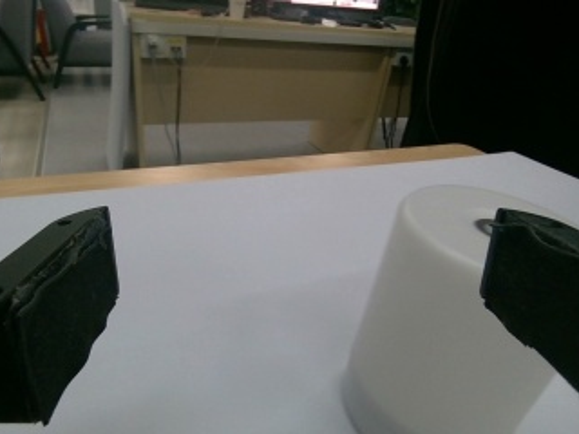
**Question:** Tell me how far into the scene the point at column 476, row 358 sits, measured from the camera. [mm] Number only.
**Answer:** 161

**Question:** Which of these is closer to the viewer: the point at column 158, row 405 or the cylinder at column 435, row 317?
**Answer:** cylinder at column 435, row 317

**Question:** What's the depth to the point at column 317, row 174? [mm] Number only.
**Answer:** 493

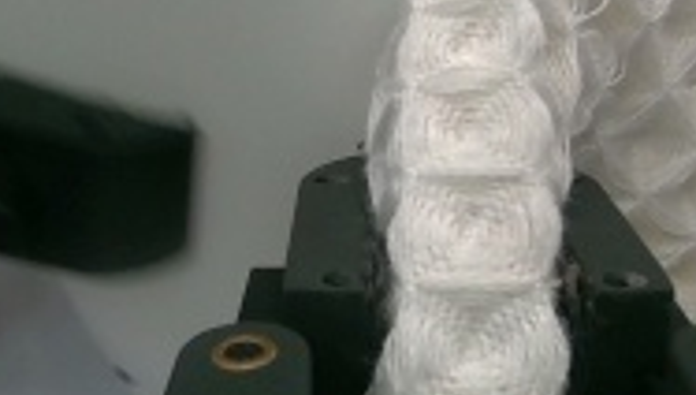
**Question:** Tell me how far into the scene the waffle cloth at column 634, row 54 sits, measured from the camera. [mm] Number only.
**Answer:** 108

**Question:** Which of these is closer to the viewer: the point at column 147, row 217 or the point at column 333, row 210?
**Answer:** point at column 333, row 210

**Question:** What's the depth to the point at column 24, row 162? [mm] Number only.
**Answer:** 105

